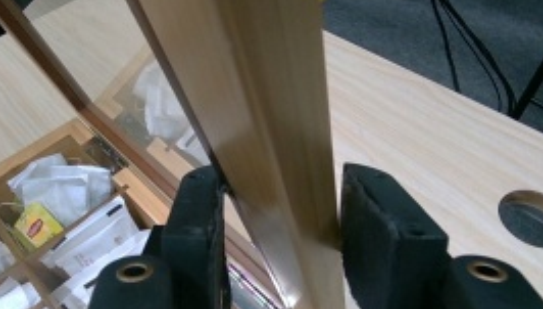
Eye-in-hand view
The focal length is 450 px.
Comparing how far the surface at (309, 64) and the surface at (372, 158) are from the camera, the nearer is the surface at (309, 64).
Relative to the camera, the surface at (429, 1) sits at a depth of 1677 mm.
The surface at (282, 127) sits 67 mm from the camera.
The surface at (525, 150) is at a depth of 373 mm.
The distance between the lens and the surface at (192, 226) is 71 mm.
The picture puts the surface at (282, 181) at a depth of 75 mm.
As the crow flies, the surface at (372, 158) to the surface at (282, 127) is 314 mm.
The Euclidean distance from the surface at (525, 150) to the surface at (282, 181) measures 361 mm.
